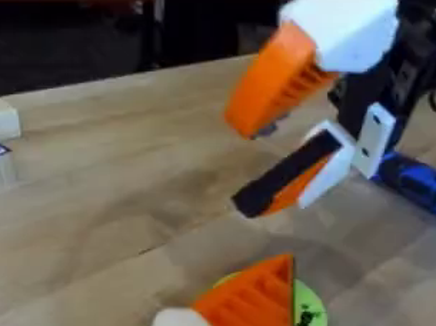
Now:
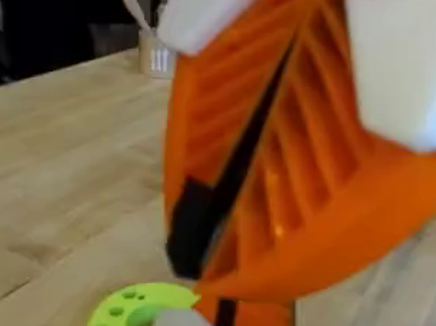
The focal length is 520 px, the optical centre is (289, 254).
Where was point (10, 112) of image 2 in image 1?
[166, 93]
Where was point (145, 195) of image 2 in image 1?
hidden
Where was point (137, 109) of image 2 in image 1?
hidden
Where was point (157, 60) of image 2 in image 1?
hidden
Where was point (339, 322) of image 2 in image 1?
out of view
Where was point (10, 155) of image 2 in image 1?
[161, 131]
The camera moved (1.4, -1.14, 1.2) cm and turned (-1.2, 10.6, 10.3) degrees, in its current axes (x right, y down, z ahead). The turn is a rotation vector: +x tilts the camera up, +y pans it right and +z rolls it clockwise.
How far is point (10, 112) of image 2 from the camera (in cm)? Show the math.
Match in image 1: (166, 93)
Lens distortion: small
With the camera's turn undone = (166, 93) rotated by (1.2, -10.6, -10.3) degrees = (27, 105)
Shift in x = 27 - 10 = 17 px
Pixels from centre = 27 - 289 = -262 px
Depth = (focal length * move right - pixels from centre * move ahead) / shift = (520 * 1.4 - (-262) * 1.2) / 17 = (728 - (-314.4)) / 17 = 1042.4 / 17 = 61.3 cm
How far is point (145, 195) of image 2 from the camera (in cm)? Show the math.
Match in image 1: hidden, so can't triangulate
Depth by eye: about 52.1 cm
